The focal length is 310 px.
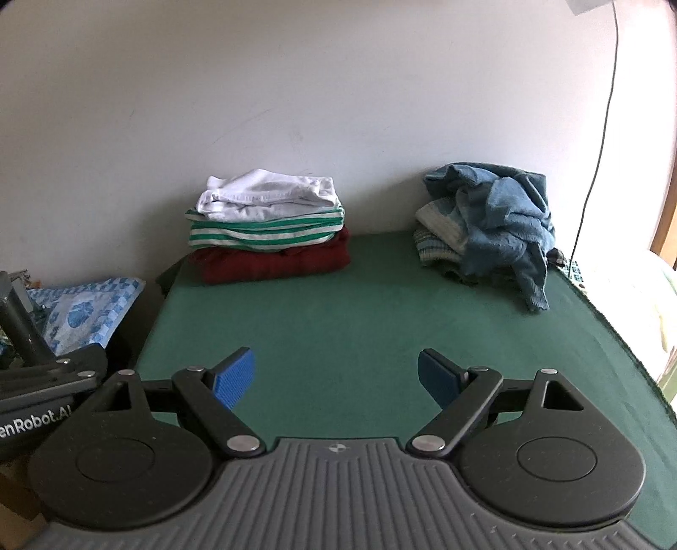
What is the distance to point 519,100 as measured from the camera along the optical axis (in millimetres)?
537

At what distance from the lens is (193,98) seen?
0.463 metres

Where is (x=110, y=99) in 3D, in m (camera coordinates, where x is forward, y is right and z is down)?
(0.417, -0.455, -0.348)

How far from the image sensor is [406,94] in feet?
1.700

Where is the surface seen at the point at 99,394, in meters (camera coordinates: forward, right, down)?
(0.064, -0.068, 0.033)

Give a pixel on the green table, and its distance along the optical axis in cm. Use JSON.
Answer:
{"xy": [339, 322], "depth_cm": 44.9}

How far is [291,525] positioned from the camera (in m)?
0.036

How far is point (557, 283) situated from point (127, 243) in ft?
2.985

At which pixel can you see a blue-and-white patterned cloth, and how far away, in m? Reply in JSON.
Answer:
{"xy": [81, 313], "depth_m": 0.464}

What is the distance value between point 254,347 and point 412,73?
21.64 inches

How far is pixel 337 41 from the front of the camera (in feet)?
1.467

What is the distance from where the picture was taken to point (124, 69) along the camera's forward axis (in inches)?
15.43

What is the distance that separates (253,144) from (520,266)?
53.0 centimetres

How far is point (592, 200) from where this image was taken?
2.316 feet

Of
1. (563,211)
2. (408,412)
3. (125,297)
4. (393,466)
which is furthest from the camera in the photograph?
(563,211)

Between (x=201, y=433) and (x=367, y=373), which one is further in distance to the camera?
(x=367, y=373)

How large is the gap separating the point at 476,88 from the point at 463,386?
0.648 m

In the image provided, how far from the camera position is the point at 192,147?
513 millimetres

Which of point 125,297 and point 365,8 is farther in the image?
point 125,297

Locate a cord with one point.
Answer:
(606, 115)
